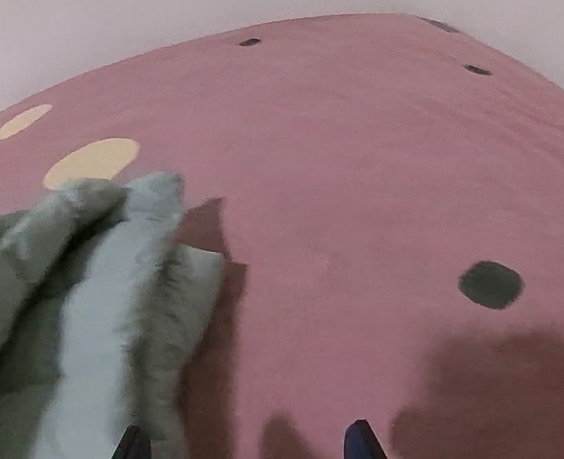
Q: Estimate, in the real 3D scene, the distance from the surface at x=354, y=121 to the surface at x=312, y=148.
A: 67 millimetres
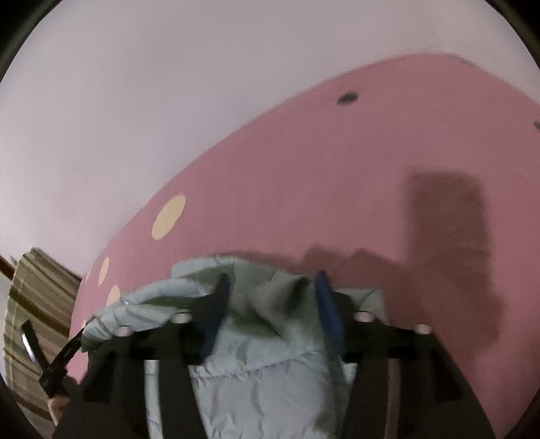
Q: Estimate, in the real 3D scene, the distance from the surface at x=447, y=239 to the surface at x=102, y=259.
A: 944 millimetres
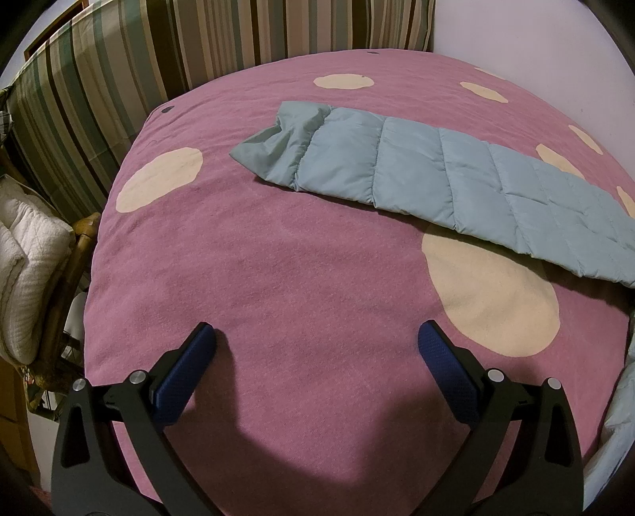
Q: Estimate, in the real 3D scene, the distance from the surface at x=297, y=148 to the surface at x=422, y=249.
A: 117 millimetres
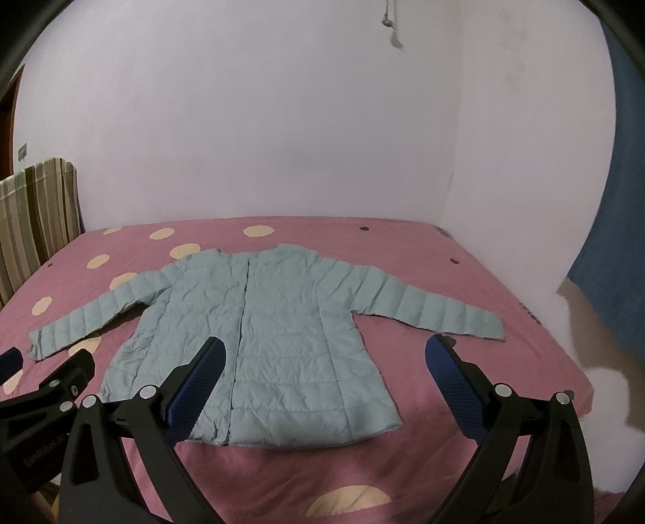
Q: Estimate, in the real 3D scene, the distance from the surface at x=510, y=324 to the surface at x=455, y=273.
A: 259 millimetres
